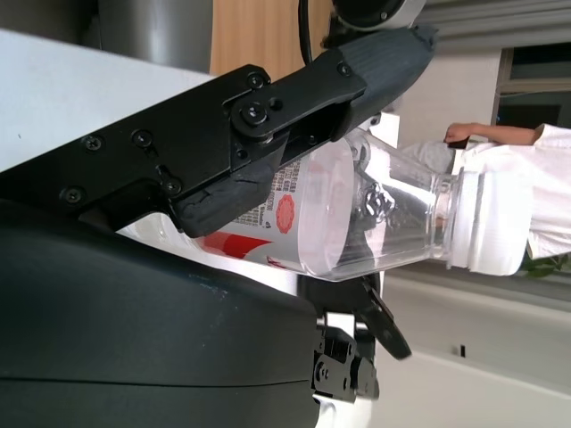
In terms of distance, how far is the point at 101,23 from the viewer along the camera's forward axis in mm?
263

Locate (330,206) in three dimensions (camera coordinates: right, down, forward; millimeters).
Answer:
(11, -3, 105)

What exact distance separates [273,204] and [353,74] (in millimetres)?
45

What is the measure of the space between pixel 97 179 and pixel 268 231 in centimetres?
5.5

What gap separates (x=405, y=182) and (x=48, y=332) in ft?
0.304

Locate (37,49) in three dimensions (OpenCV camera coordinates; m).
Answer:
(-0.097, -0.063, 0.133)

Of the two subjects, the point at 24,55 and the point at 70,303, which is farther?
the point at 24,55

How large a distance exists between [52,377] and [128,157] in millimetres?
41

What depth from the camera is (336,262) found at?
0.363 feet

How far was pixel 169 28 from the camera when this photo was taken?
26.7cm

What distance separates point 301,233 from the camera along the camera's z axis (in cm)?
10.8

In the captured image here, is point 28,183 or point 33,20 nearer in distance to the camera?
point 28,183

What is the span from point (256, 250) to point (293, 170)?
30mm

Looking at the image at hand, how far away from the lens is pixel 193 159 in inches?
2.92

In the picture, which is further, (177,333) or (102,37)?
(102,37)

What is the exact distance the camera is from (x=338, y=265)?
0.111 meters

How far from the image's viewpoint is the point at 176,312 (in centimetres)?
6.4

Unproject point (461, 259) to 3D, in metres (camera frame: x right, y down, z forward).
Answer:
(0.050, 0.013, 0.102)

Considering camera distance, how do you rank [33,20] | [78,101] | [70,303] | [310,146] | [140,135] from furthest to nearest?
1. [33,20]
2. [78,101]
3. [310,146]
4. [140,135]
5. [70,303]

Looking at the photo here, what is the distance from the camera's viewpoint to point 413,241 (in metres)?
0.105

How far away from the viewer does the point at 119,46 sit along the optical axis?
26.2 centimetres

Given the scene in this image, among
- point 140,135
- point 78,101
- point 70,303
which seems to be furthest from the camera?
point 78,101
